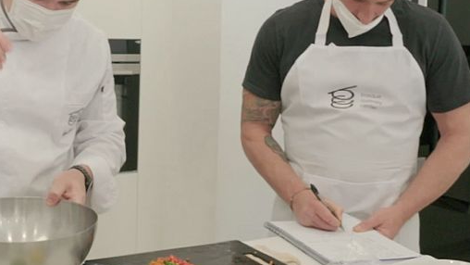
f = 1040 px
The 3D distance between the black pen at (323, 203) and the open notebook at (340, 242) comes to 0.14 meters.
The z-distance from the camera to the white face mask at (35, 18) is 2.16 meters.
